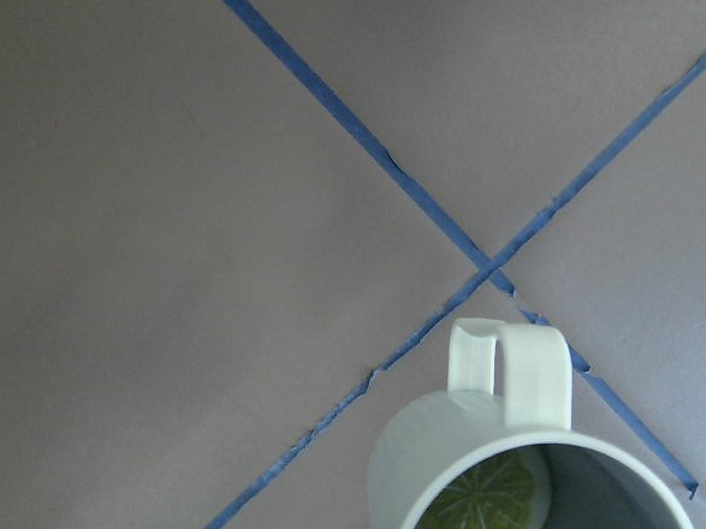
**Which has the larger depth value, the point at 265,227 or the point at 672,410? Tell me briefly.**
The point at 672,410, I'd say.

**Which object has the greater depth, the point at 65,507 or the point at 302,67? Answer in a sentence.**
I think the point at 65,507.

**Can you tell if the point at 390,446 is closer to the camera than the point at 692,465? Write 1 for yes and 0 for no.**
1

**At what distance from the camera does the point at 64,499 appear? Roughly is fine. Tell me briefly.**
Maybe 381 millimetres.

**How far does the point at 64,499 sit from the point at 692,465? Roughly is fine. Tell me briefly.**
Estimated: 502 millimetres.

